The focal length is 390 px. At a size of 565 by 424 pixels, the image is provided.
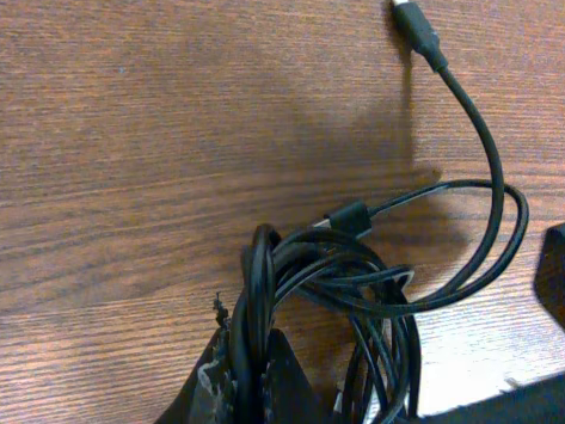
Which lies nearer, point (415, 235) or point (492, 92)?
point (415, 235)

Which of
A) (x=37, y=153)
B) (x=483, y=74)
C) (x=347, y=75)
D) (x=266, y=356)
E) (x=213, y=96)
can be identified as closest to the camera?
(x=266, y=356)

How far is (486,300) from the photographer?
18.0cm

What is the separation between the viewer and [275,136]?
0.508 ft

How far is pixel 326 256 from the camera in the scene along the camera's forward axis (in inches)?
5.11

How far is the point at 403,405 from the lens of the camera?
0.500ft

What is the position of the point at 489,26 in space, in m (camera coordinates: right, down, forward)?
(0.104, -0.093, 0.201)

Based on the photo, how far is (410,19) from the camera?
17.8cm

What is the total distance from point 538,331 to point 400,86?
0.429ft

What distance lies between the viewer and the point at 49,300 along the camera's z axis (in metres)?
0.121

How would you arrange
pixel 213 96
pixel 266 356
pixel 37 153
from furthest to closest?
pixel 213 96
pixel 37 153
pixel 266 356

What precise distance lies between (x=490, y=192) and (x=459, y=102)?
0.148ft

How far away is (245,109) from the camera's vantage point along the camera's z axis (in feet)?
0.499

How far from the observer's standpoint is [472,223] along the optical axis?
0.598 ft

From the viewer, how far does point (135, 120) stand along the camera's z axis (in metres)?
0.137

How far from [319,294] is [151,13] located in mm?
121

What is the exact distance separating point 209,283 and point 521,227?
14.7 cm

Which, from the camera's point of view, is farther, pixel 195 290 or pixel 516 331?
pixel 516 331

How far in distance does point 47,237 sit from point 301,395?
0.338 feet

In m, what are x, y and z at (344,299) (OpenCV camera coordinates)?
(0.021, 0.030, 0.133)

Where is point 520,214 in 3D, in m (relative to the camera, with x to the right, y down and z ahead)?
(0.112, 0.001, 0.190)

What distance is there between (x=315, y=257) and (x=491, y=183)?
0.109 meters

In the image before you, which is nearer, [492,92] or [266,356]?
[266,356]
